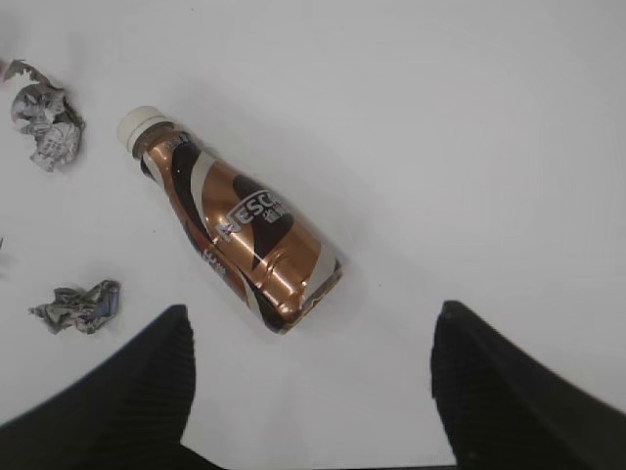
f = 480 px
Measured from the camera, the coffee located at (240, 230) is 26.7 cm away.
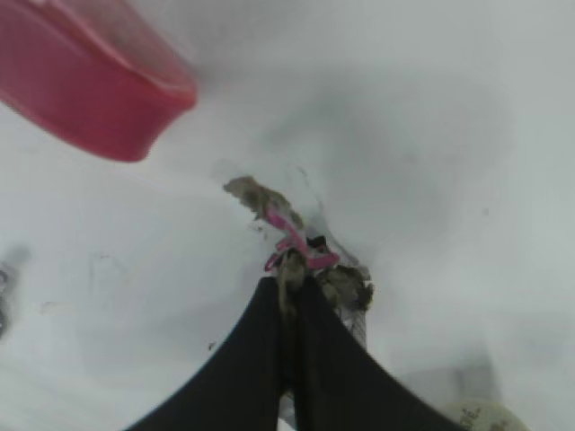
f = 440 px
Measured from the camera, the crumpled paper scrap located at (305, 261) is 12.1 cm away.
